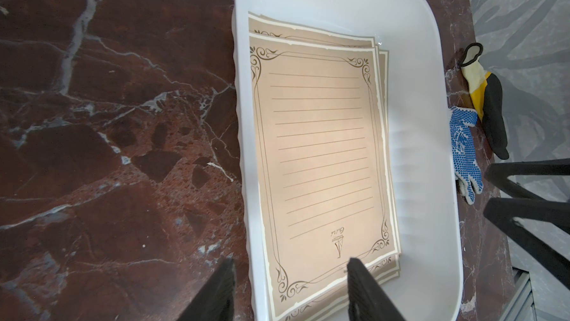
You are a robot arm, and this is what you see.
Query: Where does the glove near (467, 150) sit, left or right, with respect to the gripper?
Result: Right, that's it.
Query: Quick check: fingertips to the glove near (467, 150), along the approach axis, how far? [centimetres]
Result: The glove near (467, 150): 28.7cm.
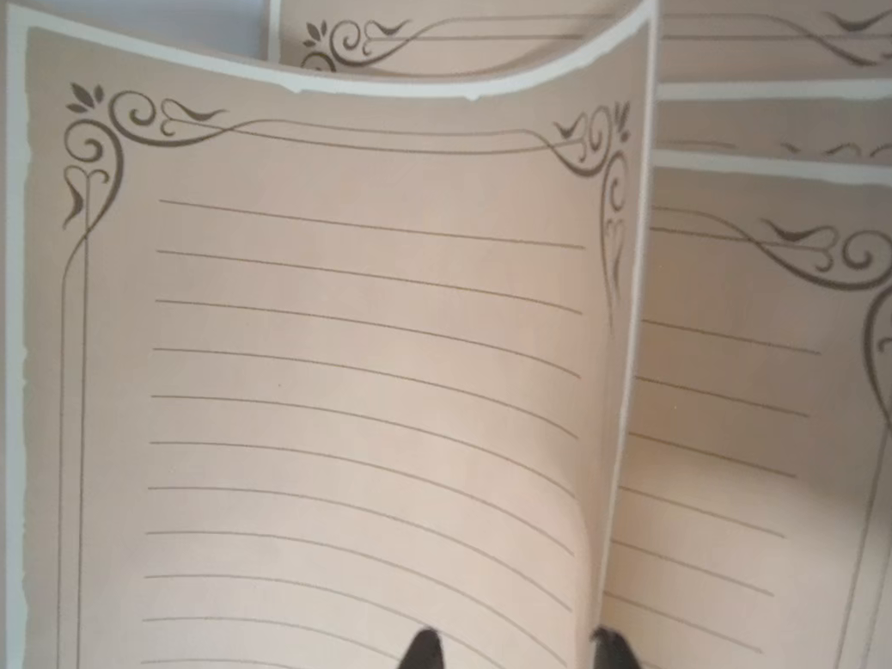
Query: Where does the top sheet near (332, 386) sit, left or right, with respect to the gripper?
Result: Left, that's it.
Query: Quick check: fingertips to the top sheet near (332, 386), along the approach axis, how far? [centimetres]
Result: The top sheet near (332, 386): 7.0cm.
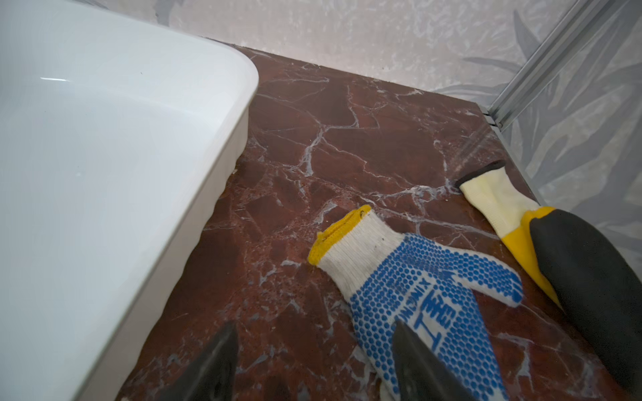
Query: Where does the blue-dotted glove near (417, 288) sit, left or right, with respect to the gripper?
Result: Right, that's it.
Query: Quick check: fingertips to the box near (104, 156), along the approach axis, how far? [centimetres]
Result: The box near (104, 156): 12.3cm.
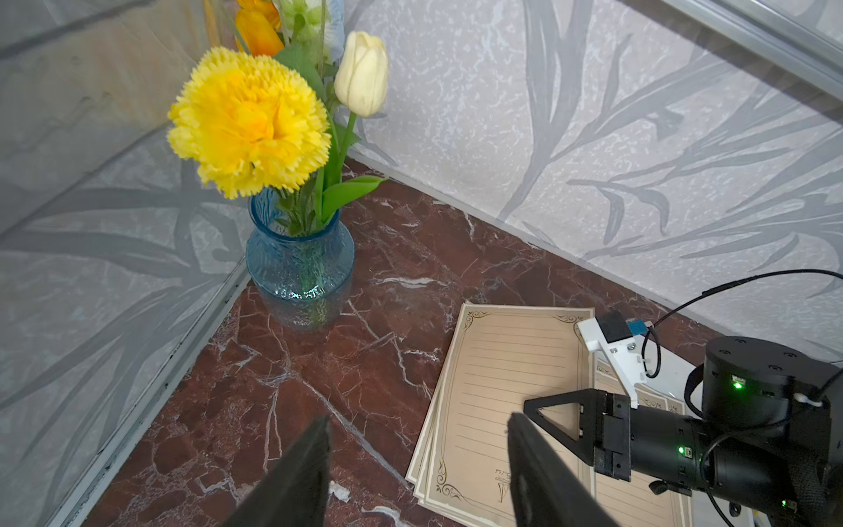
Query: Where does the vase near (301, 273) sit, left or right, with respect to the gripper?
Result: Left, that's it.
Query: Quick check: fingertips to the vase near (301, 273), along the approach axis, how far? [centimetres]
Result: The vase near (301, 273): 21.1cm.
